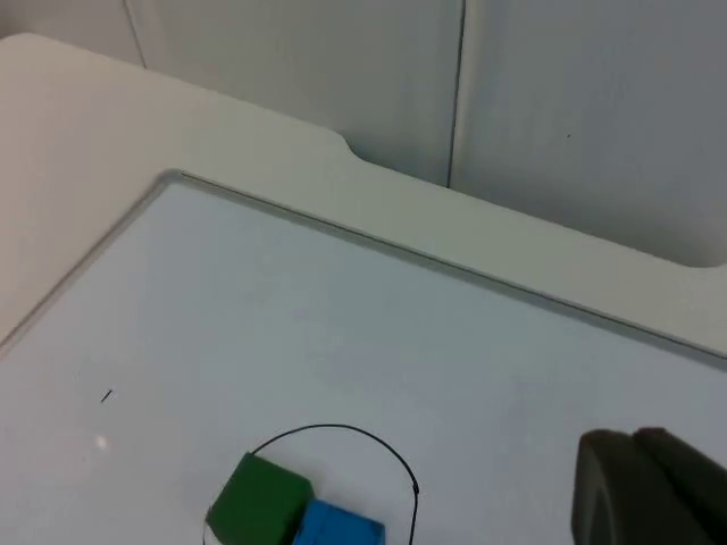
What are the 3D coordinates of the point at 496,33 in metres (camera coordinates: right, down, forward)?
(0.108, -0.208, 0.559)

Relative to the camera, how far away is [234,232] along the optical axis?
645mm

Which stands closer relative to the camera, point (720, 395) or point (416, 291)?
point (720, 395)

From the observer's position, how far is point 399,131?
0.691 metres

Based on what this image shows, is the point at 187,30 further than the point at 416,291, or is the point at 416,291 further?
the point at 187,30

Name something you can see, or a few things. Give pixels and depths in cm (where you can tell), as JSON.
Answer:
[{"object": "green cube", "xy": [256, 502], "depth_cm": 43.4}, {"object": "blue cube", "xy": [337, 529]}]

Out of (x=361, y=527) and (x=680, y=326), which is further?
(x=680, y=326)

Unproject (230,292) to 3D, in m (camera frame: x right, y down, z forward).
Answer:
(-0.115, 0.000, 0.602)

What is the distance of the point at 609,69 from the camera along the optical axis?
53.5cm

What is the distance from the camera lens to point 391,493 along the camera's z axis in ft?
1.586

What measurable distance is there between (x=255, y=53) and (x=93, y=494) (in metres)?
0.448

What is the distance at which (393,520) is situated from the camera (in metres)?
0.472

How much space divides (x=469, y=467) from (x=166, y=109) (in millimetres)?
519

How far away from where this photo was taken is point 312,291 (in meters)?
0.597

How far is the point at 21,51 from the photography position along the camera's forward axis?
2.807ft

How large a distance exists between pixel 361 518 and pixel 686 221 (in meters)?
0.391

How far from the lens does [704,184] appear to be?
570 mm

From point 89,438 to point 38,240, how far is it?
232 millimetres
